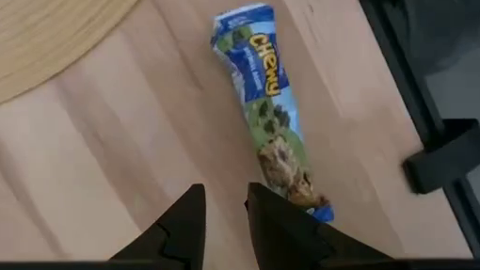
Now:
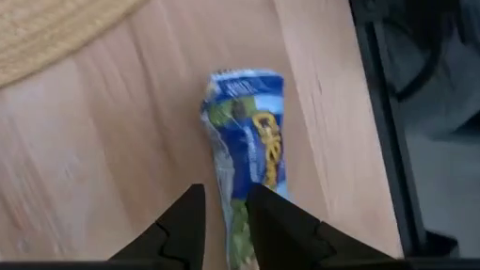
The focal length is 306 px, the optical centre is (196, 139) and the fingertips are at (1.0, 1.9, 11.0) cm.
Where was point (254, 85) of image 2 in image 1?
[249, 17]
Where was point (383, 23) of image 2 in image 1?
out of view
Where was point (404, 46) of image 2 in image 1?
out of view
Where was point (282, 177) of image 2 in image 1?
[285, 82]
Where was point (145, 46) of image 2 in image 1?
[166, 11]
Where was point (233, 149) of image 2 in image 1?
[240, 65]
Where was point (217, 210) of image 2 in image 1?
[239, 115]
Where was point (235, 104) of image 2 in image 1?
[235, 33]
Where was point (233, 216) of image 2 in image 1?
[249, 114]
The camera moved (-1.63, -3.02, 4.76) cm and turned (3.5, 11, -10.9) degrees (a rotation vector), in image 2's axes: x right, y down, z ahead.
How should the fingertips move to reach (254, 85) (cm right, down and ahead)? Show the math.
Match in image 1: (249, 17)
Lens distortion: small
Without the rotation = (249, 17) rotated by (-3.5, -11, 10.9) degrees = (209, 47)
Shift in x = 209 - 254 = -45 px
Pixels from centre = 209 - 196 = 13 px
Depth = (focal length × move right - pixels from centre × move ahead) / shift = (306 × (-1.63) - 13 × 4.76) / (-45) = (-498.78 - 61.88) / (-45) = -560.66 / (-45) = 12.5 cm
Right of the camera = (x - centre x) × depth / focal length = (254 - 196) × 12.5 / 306 = 2.4 cm
Down from the camera = (y - centre y) × depth / focal length = (85 - 139) × 12.5 / 306 = -2.2 cm
From the fingertips = (right, down, depth) - fingertips = (2.4, -2.2, 12.5) - (1.0, 1.9, 11.0) = (1.4, -4.1, 1.5) cm
Between the fingers? no
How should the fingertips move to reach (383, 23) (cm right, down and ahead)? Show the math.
Match in image 1: out of view, so can't triangulate
Depth ≈ 15.6 cm
Right of the camera ≈ 9.7 cm
Down from the camera ≈ -6.0 cm
From the fingertips = (right, down, depth) - fingertips = (9.7, -6.0, 15.6) - (1.0, 1.9, 11.0) = (8.7, -7.9, 4.6) cm
Between the fingers? no
